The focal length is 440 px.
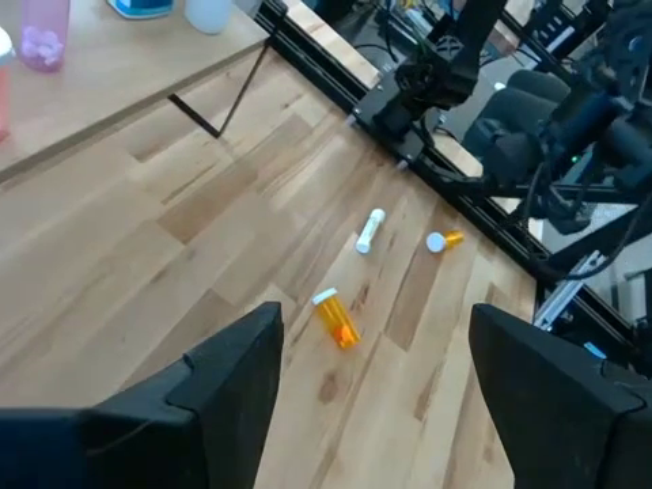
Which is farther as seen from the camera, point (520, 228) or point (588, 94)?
point (520, 228)

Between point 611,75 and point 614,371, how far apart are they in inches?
19.80

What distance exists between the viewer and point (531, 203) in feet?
1.747

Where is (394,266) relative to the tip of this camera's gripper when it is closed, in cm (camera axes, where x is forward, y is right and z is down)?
(46.7, 7.5, 0.9)

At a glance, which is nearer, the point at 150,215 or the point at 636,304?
the point at 150,215

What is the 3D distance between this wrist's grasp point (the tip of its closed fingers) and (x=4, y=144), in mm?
243

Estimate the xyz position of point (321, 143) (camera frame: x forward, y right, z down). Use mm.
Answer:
(629, -6, -144)

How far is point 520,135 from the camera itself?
22.34 inches

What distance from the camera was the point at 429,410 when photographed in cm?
48.3

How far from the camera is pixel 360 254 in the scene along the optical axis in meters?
0.554

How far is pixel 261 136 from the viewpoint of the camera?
1.881ft

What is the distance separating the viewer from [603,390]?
0.205 feet

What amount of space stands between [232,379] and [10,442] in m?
0.036

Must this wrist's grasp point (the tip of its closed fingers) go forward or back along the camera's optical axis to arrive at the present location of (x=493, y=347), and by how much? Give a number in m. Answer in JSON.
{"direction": "back", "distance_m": 0.018}

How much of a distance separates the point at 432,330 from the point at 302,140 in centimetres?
30.9

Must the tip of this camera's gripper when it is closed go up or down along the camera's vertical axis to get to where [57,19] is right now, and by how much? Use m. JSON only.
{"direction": "up", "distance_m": 0.148}

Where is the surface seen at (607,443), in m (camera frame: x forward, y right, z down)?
(0.058, 0.039, 0.028)

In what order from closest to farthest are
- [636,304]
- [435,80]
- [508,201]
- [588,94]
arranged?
[588,94] < [435,80] < [508,201] < [636,304]

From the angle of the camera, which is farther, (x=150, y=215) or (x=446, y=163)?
(x=446, y=163)

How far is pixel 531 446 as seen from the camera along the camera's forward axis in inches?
3.04

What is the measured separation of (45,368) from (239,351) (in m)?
0.323

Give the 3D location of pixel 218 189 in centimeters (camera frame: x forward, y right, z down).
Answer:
(49.3, -11.9, -6.1)

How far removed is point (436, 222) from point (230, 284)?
0.363 metres

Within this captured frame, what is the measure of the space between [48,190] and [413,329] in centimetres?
40.8

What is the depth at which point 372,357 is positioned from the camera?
0.482 m

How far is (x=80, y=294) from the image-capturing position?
36.6 cm

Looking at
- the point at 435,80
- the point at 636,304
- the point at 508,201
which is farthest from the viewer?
the point at 636,304
